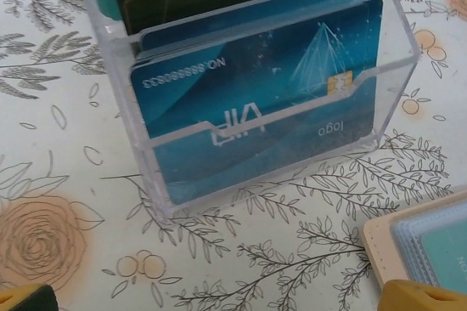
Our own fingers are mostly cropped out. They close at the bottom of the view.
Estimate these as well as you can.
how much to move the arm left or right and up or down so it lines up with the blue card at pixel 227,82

Shift 3 mm to the right and 51 mm up.

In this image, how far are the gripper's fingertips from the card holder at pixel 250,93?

Around 68 mm to the card holder at pixel 250,93.

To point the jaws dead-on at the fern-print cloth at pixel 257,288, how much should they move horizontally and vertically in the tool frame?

The in-plane displacement from the gripper axis to the fern-print cloth at pixel 257,288 amounts to 17 mm to the right and 27 mm down.

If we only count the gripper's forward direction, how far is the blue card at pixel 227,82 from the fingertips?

Still 45 mm.

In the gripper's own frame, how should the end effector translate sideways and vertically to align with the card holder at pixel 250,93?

The alignment correction needed for the card holder at pixel 250,93 in the tool frame is 12 mm to the right and 47 mm up.

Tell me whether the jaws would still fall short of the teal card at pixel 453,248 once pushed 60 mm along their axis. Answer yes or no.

No.

